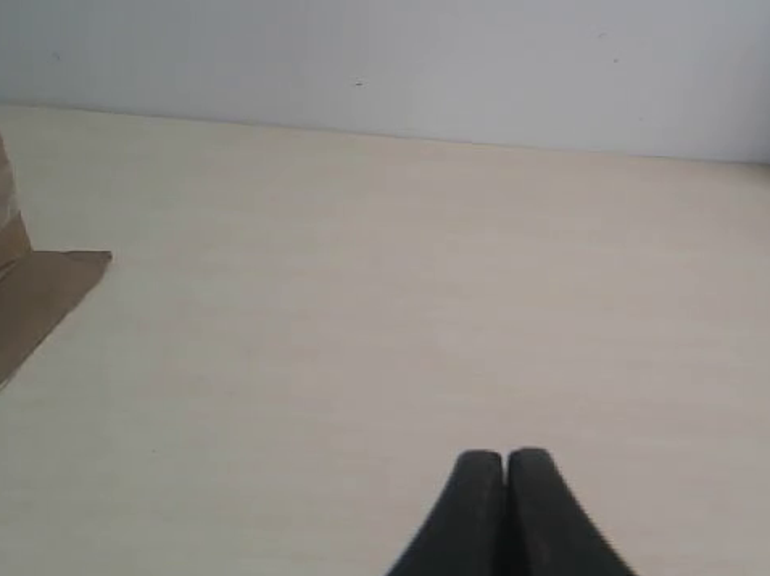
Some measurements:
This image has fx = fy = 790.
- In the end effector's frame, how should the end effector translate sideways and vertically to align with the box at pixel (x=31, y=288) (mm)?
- Left 255 mm, down 82 mm.
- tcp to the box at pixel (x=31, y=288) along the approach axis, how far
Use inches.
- About 12.5 in.
